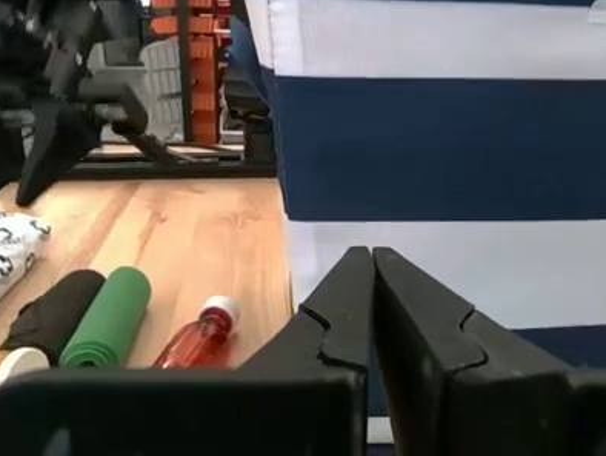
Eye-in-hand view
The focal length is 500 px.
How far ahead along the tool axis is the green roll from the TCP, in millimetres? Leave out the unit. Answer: 169
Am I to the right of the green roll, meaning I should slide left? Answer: yes
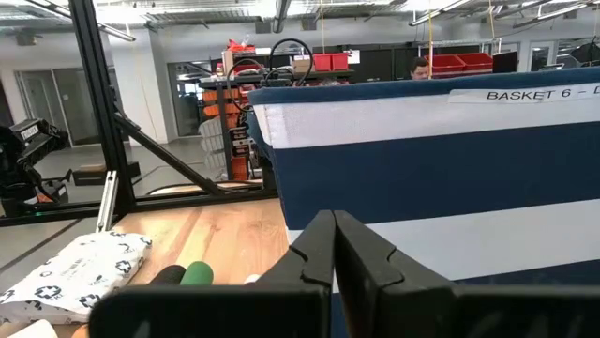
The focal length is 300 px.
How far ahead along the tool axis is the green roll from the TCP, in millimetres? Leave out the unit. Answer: 224
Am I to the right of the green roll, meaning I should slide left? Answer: yes
